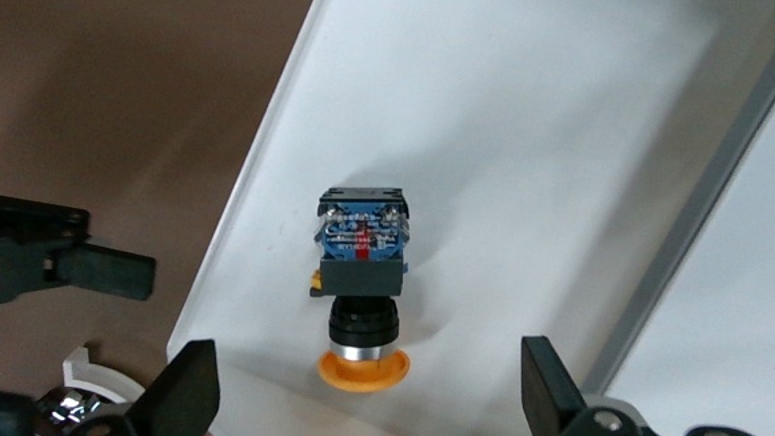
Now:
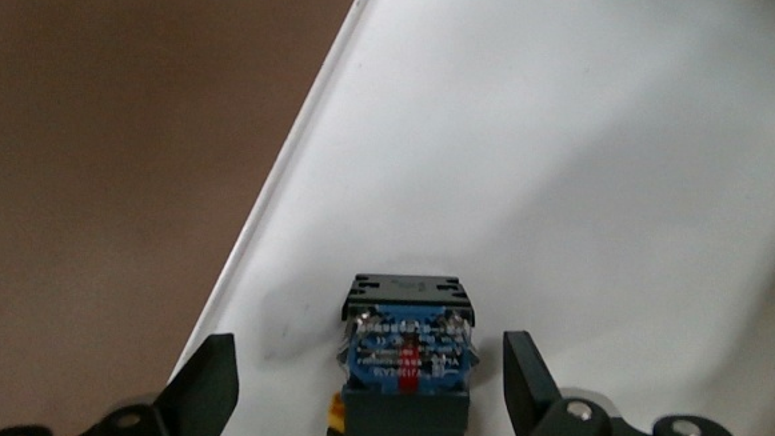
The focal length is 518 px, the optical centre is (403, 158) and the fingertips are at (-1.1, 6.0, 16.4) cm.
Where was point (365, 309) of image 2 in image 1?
[332, 205]
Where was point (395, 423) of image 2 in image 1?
[355, 281]
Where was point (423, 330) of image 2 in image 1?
[370, 218]
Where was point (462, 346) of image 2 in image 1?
[397, 228]
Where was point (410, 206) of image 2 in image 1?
[366, 136]
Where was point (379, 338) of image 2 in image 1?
[341, 224]
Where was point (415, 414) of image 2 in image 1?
[368, 274]
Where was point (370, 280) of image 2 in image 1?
[337, 190]
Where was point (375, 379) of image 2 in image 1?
[339, 252]
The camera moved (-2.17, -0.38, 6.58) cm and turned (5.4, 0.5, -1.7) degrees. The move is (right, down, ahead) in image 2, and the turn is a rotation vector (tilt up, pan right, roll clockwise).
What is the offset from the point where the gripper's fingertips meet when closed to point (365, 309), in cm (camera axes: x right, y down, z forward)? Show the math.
Match in image 1: (332, 205)
Lens distortion: small
With the camera's turn undone = (332, 205) rotated by (-5.4, -0.5, 1.7) degrees = (324, 253)
Parallax in y = 253 - 309 = -56 px
Pixels from centre = 253 - 158 = 95 px
Depth = (focal length * move down - pixels from centre * move ahead) / parallax = (518 * (-0.38) - 95 * 6.58) / (-56) = (-196.84 - 625.1) / (-56) = -821.94 / (-56) = 14.7 cm
Right of the camera = (x - centre x) * depth / focal length = (365 - 403) * 14.7 / 518 = -1.1 cm
Down from the camera = (y - centre y) * depth / focal length = (309 - 158) * 14.7 / 518 = 4.3 cm
From the fingertips = (right, down, depth) - fingertips = (-1.1, 4.3, 14.7) - (-1.1, 6.0, 16.4) = (0.0, -1.7, -1.7) cm
If I closed now, would that point be between the fingertips? no
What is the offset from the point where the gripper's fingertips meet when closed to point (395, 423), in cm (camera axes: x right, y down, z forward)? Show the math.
Match in image 1: (355, 281)
Lens distortion: small
With the camera's turn undone = (355, 281) rotated by (-5.4, -0.5, 1.7) degrees = (345, 332)
Parallax in y = 332 - 423 = -91 px
Pixels from centre = 332 - 158 = 174 px
Depth = (focal length * move down - pixels from centre * move ahead) / parallax = (518 * (-0.38) - 174 * 6.58) / (-91) = (-196.84 - 1144.92) / (-91) = -1341.76 / (-91) = 14.7 cm
Right of the camera = (x - centre x) * depth / focal length = (395 - 403) * 14.7 / 518 = -0.2 cm
Down from the camera = (y - centre y) * depth / focal length = (423 - 158) * 14.7 / 518 = 7.5 cm
From the fingertips = (right, down, depth) - fingertips = (-0.2, 7.5, 14.7) - (-1.1, 6.0, 16.4) = (0.9, 1.5, -1.7) cm
If I closed now, would that point be between the fingertips? maybe
